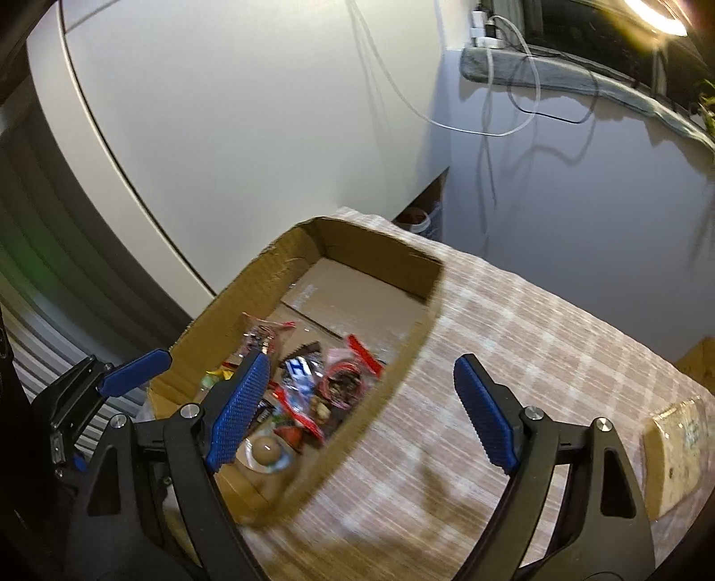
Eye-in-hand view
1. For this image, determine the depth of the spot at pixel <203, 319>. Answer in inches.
9 inches
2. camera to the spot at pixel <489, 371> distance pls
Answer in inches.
8 inches
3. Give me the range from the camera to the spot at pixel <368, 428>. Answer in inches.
8 inches
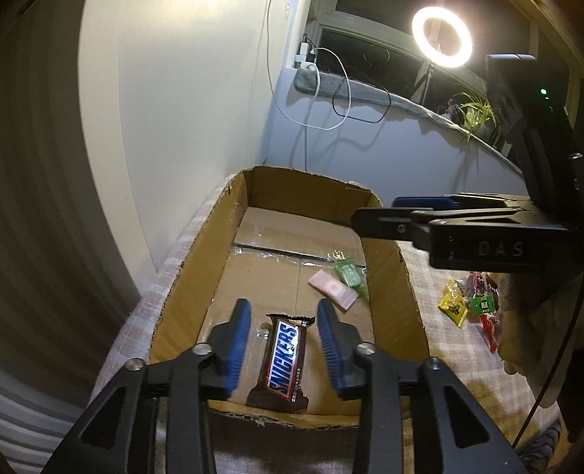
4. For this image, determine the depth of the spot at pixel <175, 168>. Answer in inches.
9 inches
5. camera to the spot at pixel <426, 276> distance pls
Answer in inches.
11 inches
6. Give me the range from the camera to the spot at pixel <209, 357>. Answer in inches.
3 inches
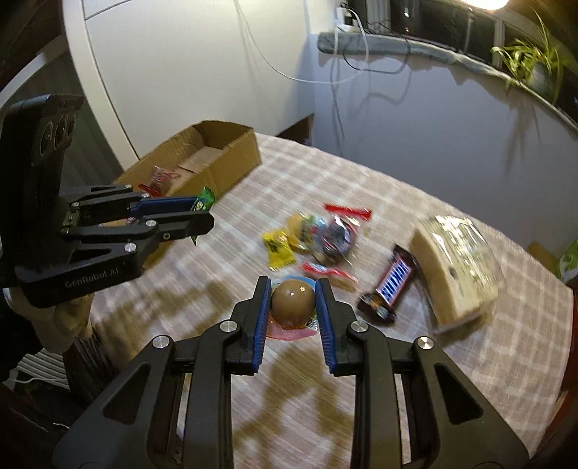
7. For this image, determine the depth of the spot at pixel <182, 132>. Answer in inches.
15 inches
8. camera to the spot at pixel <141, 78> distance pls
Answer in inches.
11 inches
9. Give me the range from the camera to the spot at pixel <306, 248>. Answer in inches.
9 inches
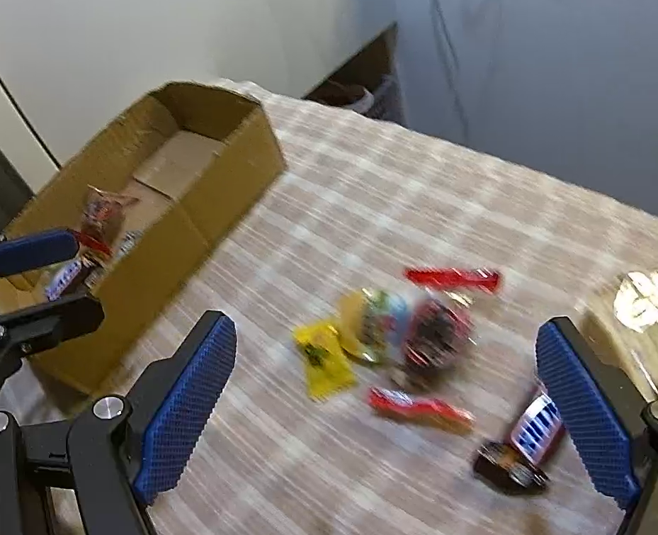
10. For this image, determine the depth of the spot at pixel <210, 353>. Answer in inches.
4 inches
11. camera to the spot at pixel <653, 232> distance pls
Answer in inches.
9 inches
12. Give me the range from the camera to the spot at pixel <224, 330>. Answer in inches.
4 inches
